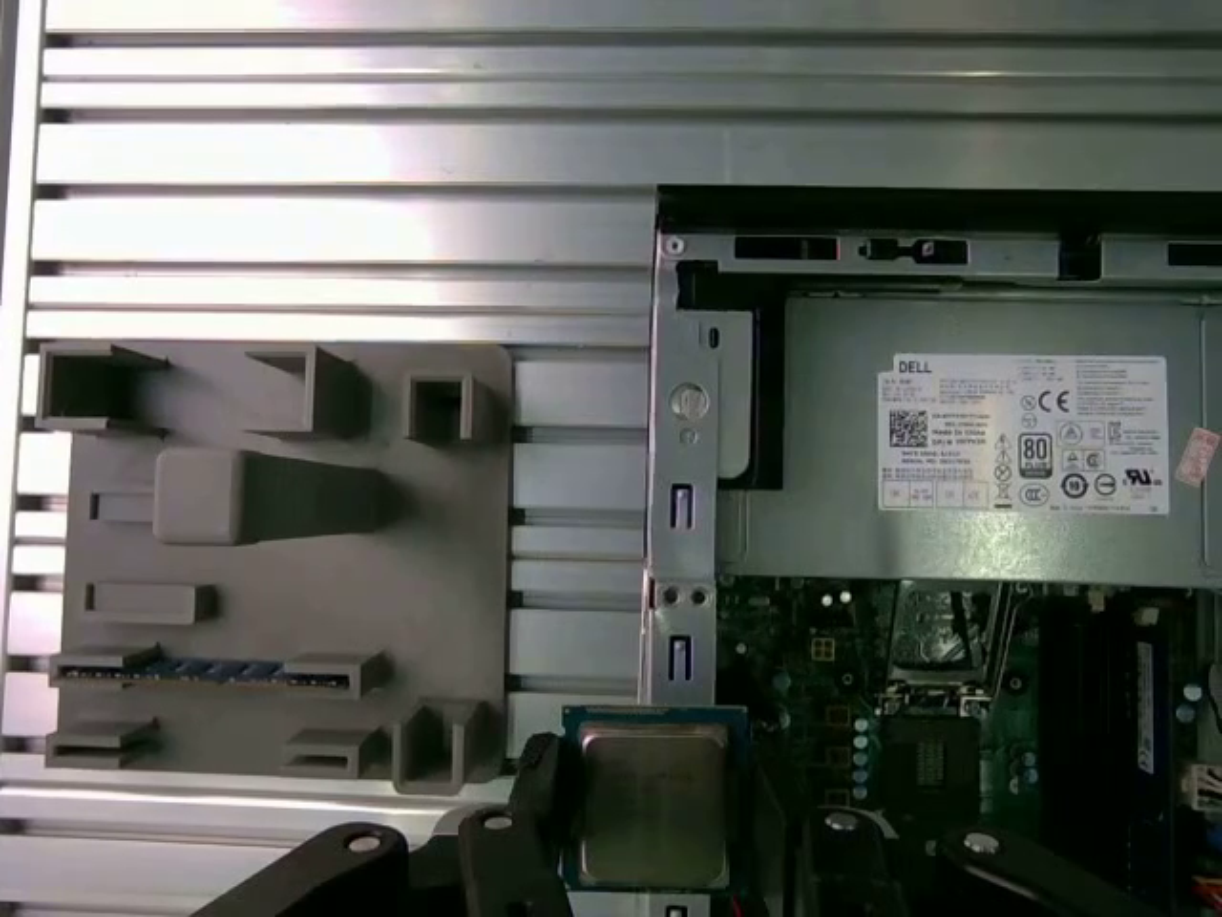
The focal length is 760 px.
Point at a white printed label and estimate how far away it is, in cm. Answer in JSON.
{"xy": [1016, 434], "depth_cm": 20.2}
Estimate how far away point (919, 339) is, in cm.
20.4
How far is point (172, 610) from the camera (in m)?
0.35
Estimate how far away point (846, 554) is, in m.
0.20
